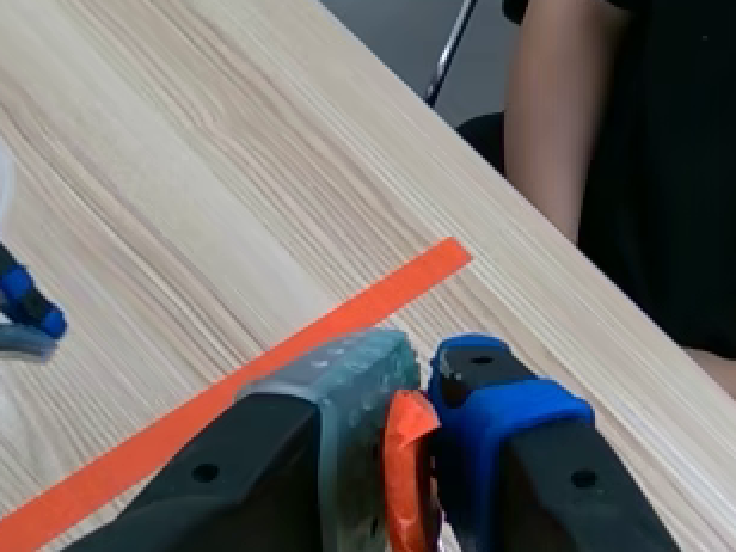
**Question:** How far apart are the spot at (632, 29) and the spot at (479, 77) in real space, point to point? Give it in inches.
**Answer:** 13.3 in

**Question:** Please compare the spot at (34, 409) and the spot at (622, 13) and say which is nearer to the camera.
**Answer:** the spot at (34, 409)

**Question:** I want to know how far the spot at (5, 5) is from the camera. Give it in inches.
**Answer:** 23.1 in

**Question:** I want the one farther from the camera, the spot at (632, 29) or the spot at (316, 271).
**Answer:** the spot at (632, 29)

**Question:** between the spot at (479, 77) and the spot at (660, 213) which is further from camera
**Answer:** the spot at (479, 77)

**Question:** Based on this photo, what's the distance between the spot at (34, 409) and the spot at (316, 271)? Give it in inches.
**Answer:** 6.3 in

